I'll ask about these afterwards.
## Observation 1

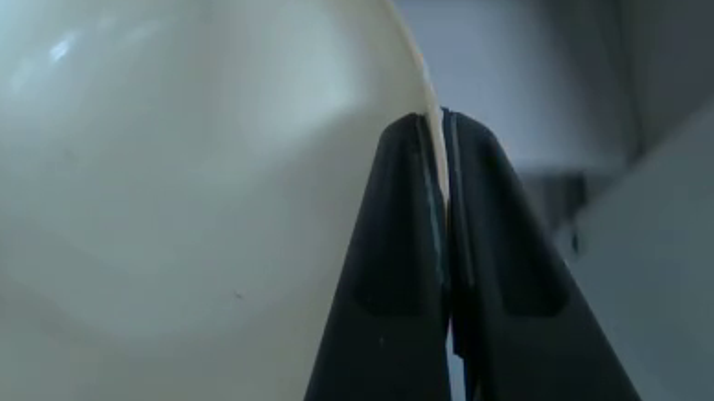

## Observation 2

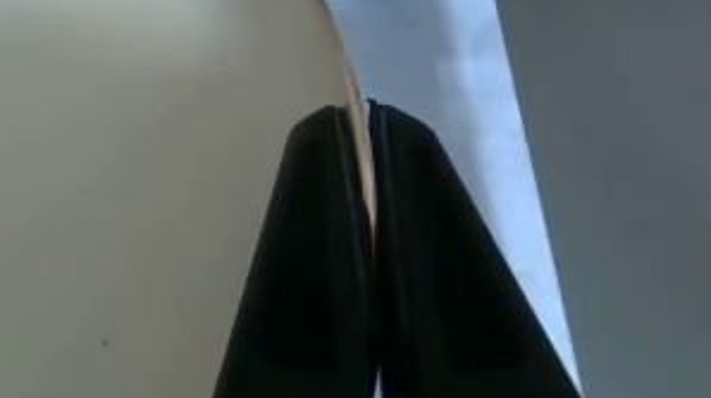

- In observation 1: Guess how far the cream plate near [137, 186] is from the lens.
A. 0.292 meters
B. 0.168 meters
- B.
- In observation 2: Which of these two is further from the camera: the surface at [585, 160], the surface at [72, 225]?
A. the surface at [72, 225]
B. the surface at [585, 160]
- B.
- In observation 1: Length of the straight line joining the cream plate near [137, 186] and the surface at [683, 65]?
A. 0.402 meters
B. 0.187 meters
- A.
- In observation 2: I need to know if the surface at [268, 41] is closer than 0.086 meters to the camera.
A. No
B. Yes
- A.
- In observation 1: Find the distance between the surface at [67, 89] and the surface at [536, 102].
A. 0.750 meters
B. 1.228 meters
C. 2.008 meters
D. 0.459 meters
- D.
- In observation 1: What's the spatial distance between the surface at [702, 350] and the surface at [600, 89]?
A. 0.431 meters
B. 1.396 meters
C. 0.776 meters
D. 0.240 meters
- D.
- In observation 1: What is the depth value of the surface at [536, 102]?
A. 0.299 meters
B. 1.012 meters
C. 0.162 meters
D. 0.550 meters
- D.
